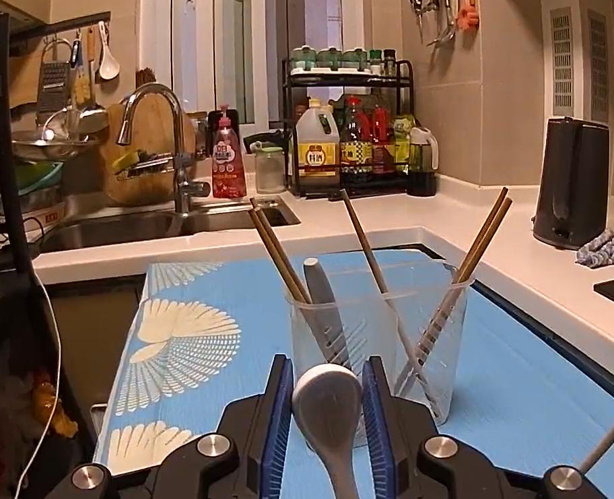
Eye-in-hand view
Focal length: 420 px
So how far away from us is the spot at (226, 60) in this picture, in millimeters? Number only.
1321

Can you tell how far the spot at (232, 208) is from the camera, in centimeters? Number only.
120.1

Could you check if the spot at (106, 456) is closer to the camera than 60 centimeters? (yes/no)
Yes

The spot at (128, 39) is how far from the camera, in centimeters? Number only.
112.4

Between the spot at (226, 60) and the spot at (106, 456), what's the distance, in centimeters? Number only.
130.8

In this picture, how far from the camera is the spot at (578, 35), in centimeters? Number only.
77.6

